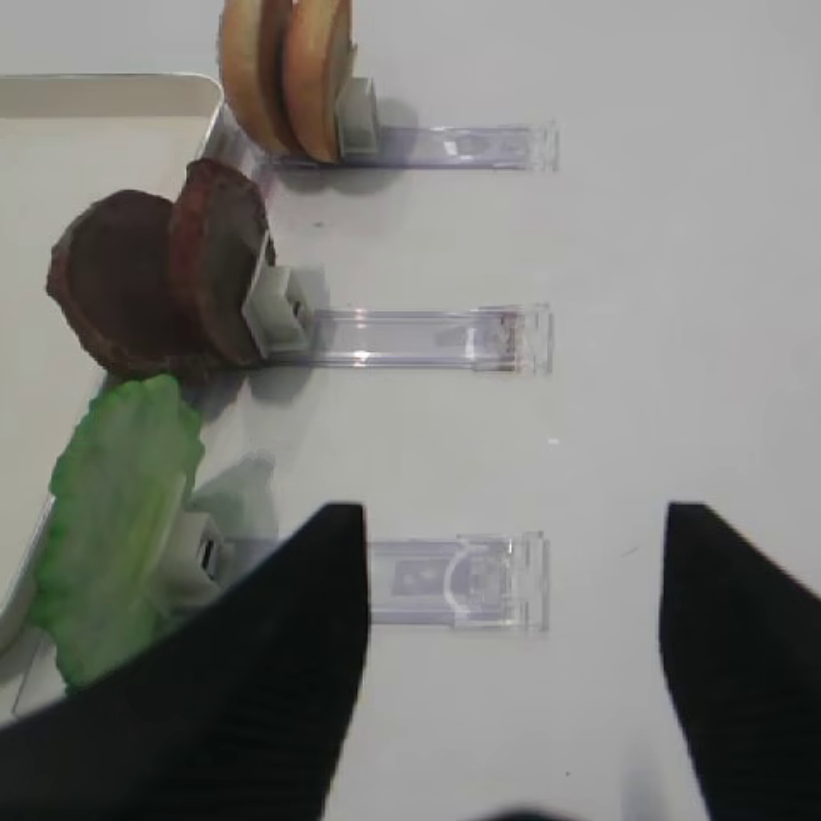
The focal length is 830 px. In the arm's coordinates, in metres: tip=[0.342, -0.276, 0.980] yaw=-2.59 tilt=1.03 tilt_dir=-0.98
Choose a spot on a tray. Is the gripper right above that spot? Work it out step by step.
Tray: pixel (53, 144)
Where the gripper would land: (541, 806)
Offset right in the picture ≈ -0.257 m
Offset up in the picture ≈ 0.321 m
Picture right, in the arm's axes = (cos(yaw), sin(yaw)) = (cos(-2.59), sin(-2.59)) = (-0.852, -0.524)
Picture up, in the arm's axes = (-sin(yaw), cos(yaw)) = (0.524, -0.852)
Move = offset right × picture right + offset up × picture up = -0.257 × (-0.852, -0.524) + 0.321 × (0.524, -0.852) = (0.387, -0.139) m
New position = tip + move = (0.342, -0.276) + (0.387, -0.139) = (0.729, -0.415) m
Distance to move = √(0.387² + (-0.139)²) = 0.411 m
Lined up (within 0.02 m)? 0.411 ≥ 0.02, so no
